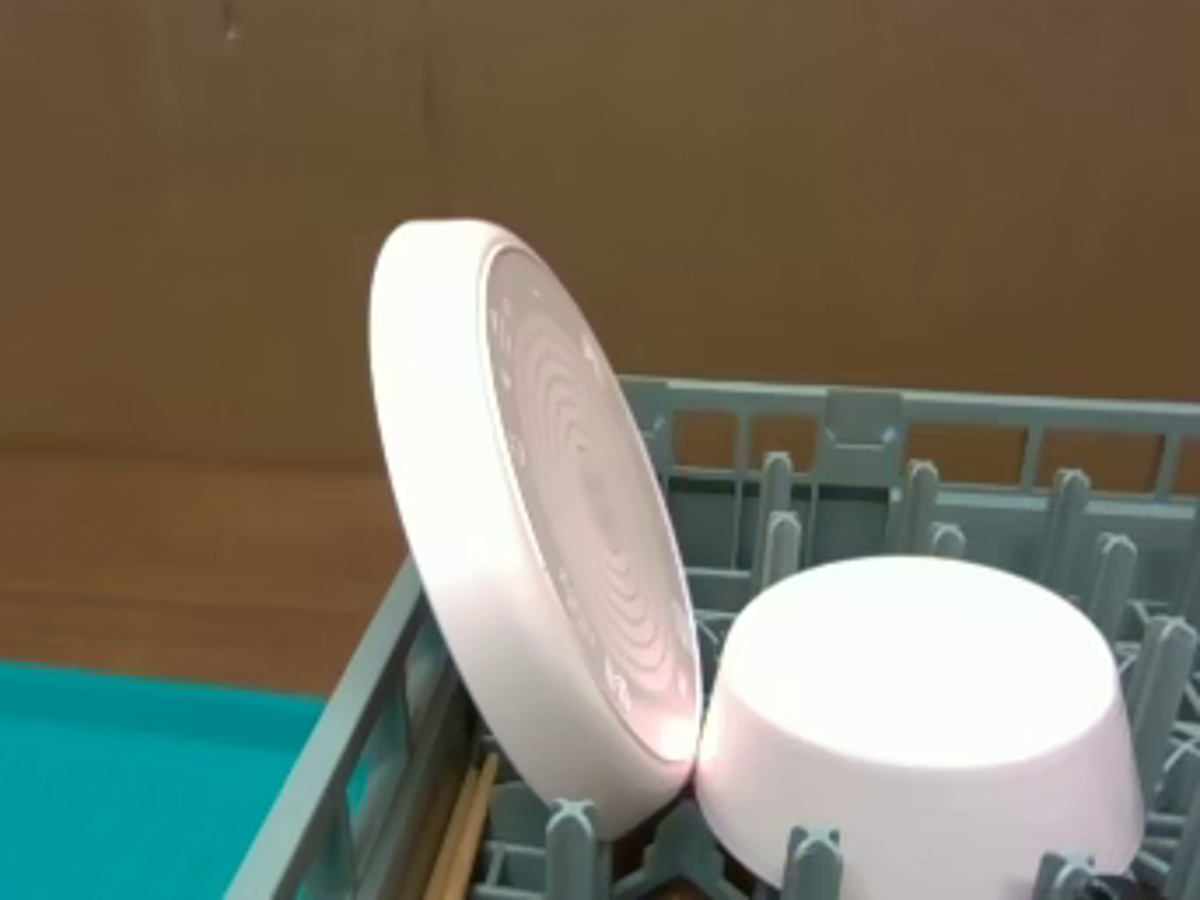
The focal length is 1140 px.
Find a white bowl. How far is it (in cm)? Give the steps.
Position in the image: (914, 709)
Opposite edges: (701, 745), (1131, 745)
Apparent size = 1131 - 701 = 430 px
Actual size ≈ 10.5 cm
Distance = focal length · actual size / apparent size = 1140 · 10.5 / 430 = 27.8 cm
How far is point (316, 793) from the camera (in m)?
0.240
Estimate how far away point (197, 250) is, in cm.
61.5
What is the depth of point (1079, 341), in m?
0.556
